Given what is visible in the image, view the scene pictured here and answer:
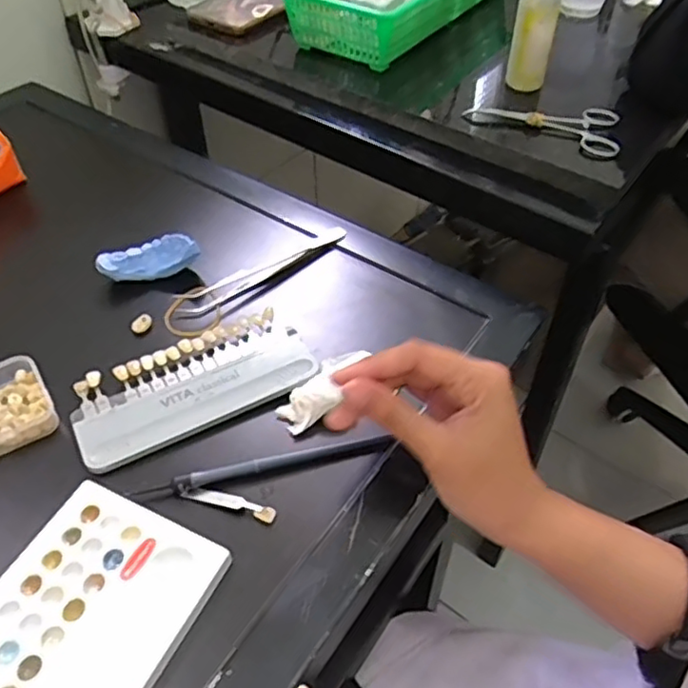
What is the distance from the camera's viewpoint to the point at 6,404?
0.40 m

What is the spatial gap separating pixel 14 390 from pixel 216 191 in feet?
0.78

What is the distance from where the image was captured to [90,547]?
335 millimetres

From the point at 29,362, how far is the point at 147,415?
3.35 inches

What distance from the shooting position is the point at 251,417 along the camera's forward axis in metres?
0.40

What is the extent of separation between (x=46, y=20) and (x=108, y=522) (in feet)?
1.92

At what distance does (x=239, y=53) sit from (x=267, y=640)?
51.1cm

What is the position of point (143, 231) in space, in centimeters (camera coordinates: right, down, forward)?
(-17.7, -10.0, 56.9)

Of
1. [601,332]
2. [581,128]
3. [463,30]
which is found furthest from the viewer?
[601,332]

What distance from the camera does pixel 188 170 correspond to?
0.57 m

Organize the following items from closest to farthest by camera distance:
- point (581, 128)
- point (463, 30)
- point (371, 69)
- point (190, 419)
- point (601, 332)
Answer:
1. point (190, 419)
2. point (581, 128)
3. point (371, 69)
4. point (463, 30)
5. point (601, 332)

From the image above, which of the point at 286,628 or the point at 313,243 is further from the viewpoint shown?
the point at 313,243

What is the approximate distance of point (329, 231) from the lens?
1.682 feet

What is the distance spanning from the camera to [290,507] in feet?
1.17

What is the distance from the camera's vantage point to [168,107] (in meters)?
0.84

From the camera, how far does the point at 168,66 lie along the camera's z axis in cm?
60.7

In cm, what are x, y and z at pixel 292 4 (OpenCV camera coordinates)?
(-4.5, -30.1, 55.5)

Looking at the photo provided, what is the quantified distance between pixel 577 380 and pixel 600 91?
77.8 centimetres

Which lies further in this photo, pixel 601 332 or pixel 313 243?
pixel 601 332

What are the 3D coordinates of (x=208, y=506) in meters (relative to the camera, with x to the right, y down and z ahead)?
(-0.074, 0.089, 0.357)

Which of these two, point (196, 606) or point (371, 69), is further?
point (371, 69)

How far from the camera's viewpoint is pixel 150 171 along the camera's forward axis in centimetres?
57.3

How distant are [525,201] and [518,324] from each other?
0.354ft
